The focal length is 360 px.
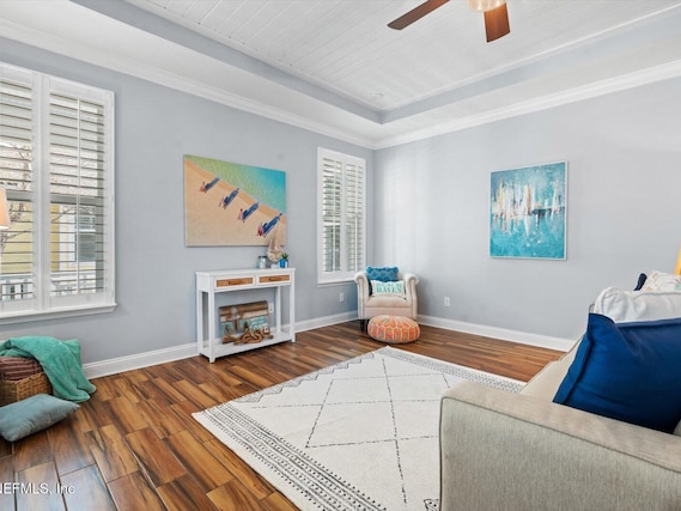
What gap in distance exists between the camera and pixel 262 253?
4095 mm

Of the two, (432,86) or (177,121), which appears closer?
(177,121)

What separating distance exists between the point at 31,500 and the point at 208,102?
10.8 feet

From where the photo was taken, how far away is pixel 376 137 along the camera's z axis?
17.1 feet

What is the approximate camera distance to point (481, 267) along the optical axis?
4405mm

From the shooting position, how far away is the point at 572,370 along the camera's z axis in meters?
1.04

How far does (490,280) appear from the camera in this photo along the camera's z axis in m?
4.34

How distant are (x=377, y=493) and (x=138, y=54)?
3.51 metres

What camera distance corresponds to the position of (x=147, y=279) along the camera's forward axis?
3186mm

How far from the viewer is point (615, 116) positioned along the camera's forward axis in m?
3.51

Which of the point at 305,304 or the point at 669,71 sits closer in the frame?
the point at 669,71

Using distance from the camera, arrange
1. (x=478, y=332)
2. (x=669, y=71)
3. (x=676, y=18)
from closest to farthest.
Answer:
(x=676, y=18) → (x=669, y=71) → (x=478, y=332)

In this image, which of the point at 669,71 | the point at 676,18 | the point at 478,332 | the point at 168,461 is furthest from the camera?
the point at 478,332

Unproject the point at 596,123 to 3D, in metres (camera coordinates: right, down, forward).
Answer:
(2.51, -1.29, 3.61)

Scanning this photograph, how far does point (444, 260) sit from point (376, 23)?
2.90 meters

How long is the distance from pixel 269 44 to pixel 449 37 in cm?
153

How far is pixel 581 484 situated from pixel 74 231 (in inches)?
133

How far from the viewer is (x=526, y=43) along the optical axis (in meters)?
3.15

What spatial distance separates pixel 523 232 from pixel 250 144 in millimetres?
3177

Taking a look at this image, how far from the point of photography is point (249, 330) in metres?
3.74

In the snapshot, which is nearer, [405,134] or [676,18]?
[676,18]

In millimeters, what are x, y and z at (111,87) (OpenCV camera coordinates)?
(-1920, -1406, 2933)

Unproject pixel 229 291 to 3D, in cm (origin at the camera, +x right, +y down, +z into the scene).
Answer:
(-116, 37, 368)
